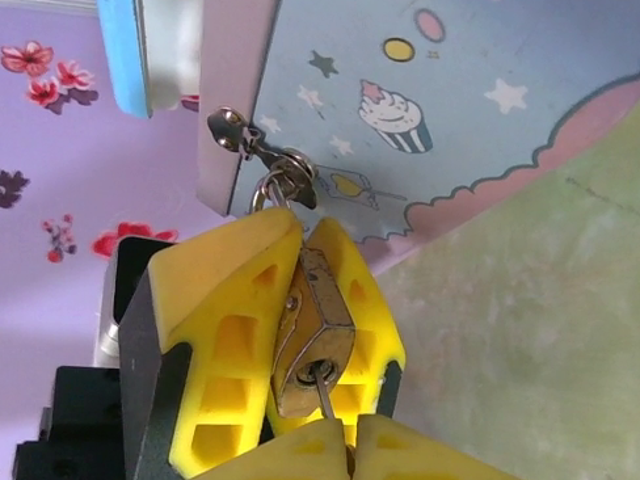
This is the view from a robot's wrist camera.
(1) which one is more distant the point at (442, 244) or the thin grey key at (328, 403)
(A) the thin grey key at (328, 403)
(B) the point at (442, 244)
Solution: (B)
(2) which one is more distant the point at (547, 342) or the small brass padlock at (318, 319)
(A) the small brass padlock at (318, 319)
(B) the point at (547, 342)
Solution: (B)
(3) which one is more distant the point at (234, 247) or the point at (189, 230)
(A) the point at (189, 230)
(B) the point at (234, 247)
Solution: (A)
